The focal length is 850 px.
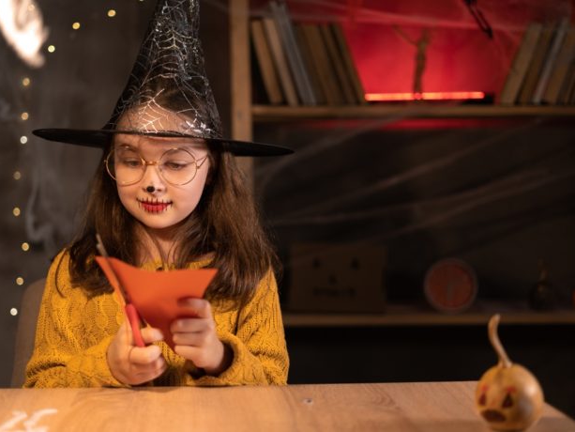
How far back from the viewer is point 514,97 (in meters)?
2.78

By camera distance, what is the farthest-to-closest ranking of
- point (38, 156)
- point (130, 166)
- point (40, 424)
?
1. point (38, 156)
2. point (130, 166)
3. point (40, 424)

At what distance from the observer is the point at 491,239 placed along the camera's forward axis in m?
3.09

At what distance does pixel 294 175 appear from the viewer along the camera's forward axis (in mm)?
3049

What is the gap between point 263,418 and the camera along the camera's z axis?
108 cm

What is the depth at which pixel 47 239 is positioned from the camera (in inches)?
116

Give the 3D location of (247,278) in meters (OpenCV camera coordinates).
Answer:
(-0.08, 0.12, 1.64)

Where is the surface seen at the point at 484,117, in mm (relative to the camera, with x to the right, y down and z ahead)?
(653, -325, 2824)

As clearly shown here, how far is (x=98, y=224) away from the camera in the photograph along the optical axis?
66.4 inches

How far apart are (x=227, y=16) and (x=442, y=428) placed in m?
2.23

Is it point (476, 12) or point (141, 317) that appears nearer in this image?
point (141, 317)

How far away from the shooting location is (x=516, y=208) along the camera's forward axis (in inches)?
121

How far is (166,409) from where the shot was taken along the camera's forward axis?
111 centimetres

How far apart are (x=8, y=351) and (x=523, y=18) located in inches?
84.0

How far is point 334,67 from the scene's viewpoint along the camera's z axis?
2743 millimetres

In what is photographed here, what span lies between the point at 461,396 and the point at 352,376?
1953mm

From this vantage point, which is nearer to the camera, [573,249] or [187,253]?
[187,253]

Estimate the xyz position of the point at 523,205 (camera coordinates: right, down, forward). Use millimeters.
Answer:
(856, -39, 3084)

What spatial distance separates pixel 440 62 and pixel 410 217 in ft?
1.85

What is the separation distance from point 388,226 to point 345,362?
516 mm

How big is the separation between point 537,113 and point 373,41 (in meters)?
0.65

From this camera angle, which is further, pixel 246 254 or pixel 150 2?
pixel 150 2

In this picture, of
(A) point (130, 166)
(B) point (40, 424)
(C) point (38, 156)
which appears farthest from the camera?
(C) point (38, 156)
